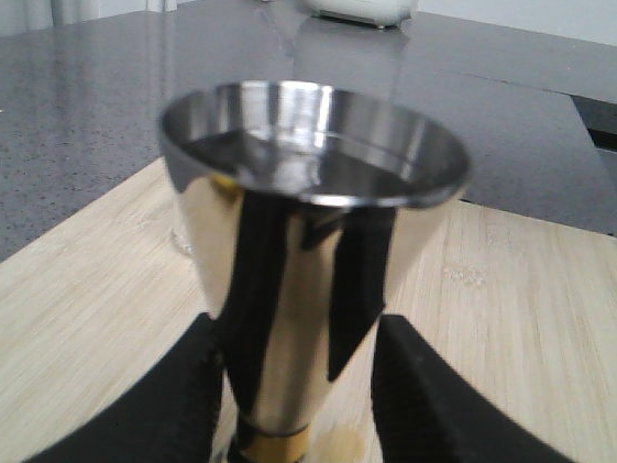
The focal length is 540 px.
The distance between the lens and the spot at x=234, y=194 is 63 mm.
In this image, the depth of the spot at x=335, y=18 is roughly 984 mm.
The spot at x=571, y=221 has a depth from the camera of 378 mm.
Along the camera's viewing axis, the spot at x=460, y=2 is 1219 mm out.
Relative to the camera, the spot at x=370, y=216 sits at a depth of 63 mm.
The spot at x=61, y=167 lies at roughly 345 mm from the camera.
The z-distance from the camera to the spot at x=227, y=157 is 94 mm.
